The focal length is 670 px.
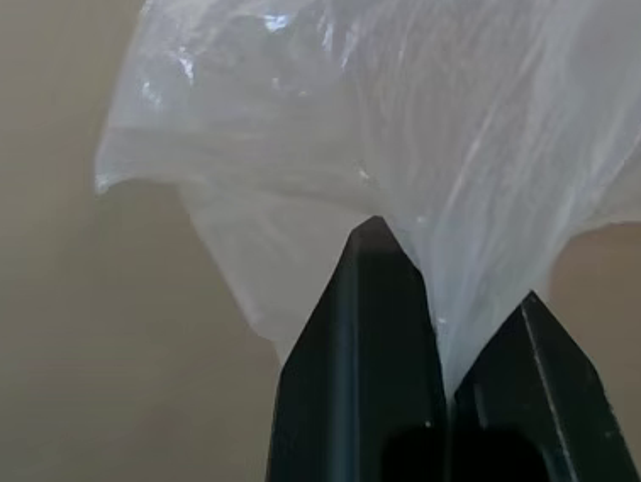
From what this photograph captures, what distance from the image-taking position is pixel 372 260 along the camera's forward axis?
7.2 cm

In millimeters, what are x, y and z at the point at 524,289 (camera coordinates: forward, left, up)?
(69, -21, -5)

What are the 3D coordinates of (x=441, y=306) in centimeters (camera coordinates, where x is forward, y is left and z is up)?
(6.8, -1.2, -0.7)

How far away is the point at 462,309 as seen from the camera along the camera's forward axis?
0.222 feet

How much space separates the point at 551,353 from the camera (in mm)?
64

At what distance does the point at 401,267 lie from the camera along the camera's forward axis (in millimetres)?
71

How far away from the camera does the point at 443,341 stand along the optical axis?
6.6cm

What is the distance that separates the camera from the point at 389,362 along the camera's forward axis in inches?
2.45

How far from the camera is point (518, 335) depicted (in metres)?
0.066

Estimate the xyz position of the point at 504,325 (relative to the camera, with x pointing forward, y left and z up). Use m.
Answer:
(0.066, -0.018, -0.008)

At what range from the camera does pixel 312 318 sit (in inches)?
2.76

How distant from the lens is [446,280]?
0.070 m
